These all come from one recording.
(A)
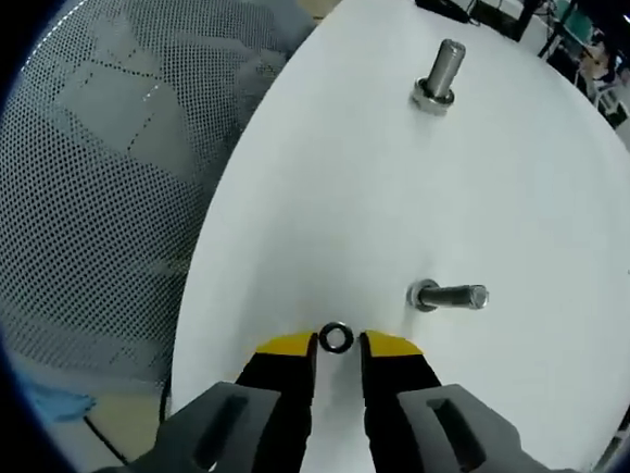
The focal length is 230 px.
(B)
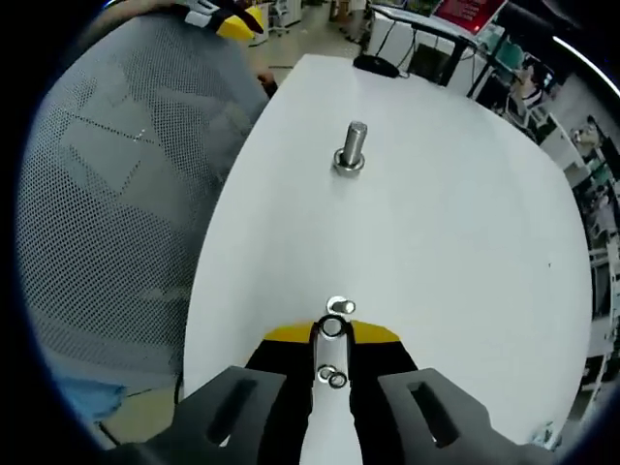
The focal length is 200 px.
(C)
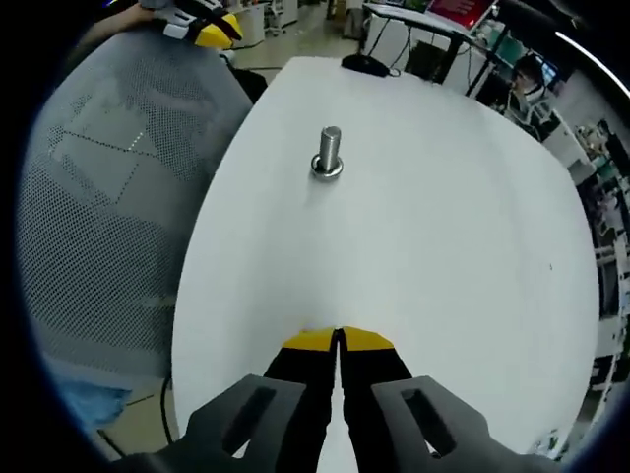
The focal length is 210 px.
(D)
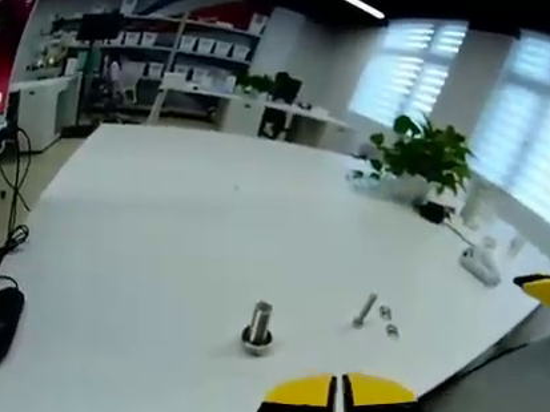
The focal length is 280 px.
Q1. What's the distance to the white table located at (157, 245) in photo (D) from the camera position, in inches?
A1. 17.5

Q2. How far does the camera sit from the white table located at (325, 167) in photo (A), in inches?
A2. 6.0

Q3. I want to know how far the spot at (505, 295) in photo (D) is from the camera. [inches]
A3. 22.7

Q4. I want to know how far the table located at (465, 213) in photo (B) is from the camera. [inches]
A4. 9.3

